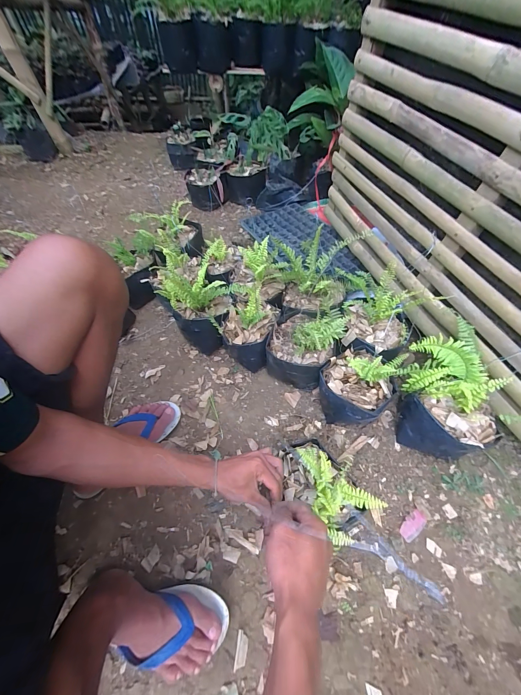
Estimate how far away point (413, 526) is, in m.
0.549
